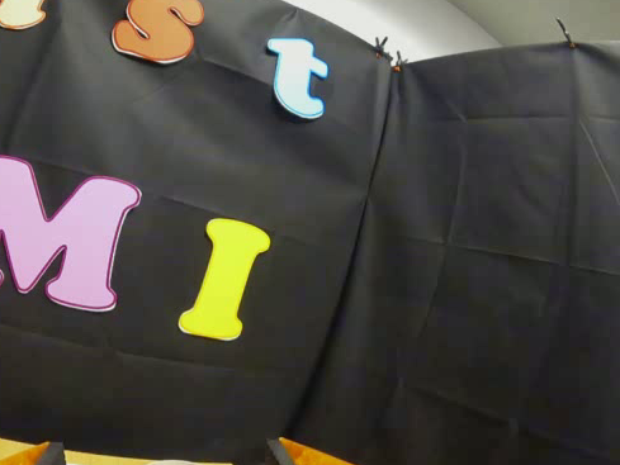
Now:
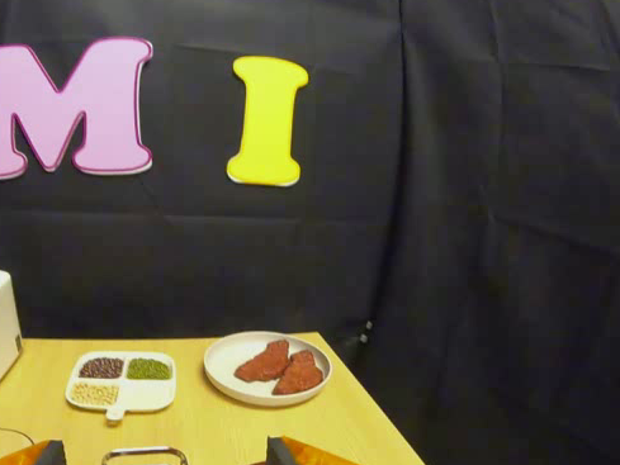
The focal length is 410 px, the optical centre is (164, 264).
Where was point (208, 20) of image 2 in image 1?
[196, 173]
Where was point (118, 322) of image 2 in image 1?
[56, 431]
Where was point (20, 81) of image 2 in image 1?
[15, 199]
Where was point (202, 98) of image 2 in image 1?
[172, 250]
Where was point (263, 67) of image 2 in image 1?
[232, 231]
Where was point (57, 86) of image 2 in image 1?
[47, 214]
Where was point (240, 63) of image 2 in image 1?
[213, 224]
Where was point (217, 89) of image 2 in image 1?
[187, 245]
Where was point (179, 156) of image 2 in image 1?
[140, 300]
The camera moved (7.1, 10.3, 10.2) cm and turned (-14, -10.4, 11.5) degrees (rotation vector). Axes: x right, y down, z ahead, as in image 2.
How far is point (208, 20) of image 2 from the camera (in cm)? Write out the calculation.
In image 1: (196, 173)
Lens distortion: too large to triangulate
Depth by eye ~ 69.0 cm
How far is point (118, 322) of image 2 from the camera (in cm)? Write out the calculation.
In image 1: (56, 431)
Lens distortion: too large to triangulate
Depth by eye ~ 83.2 cm
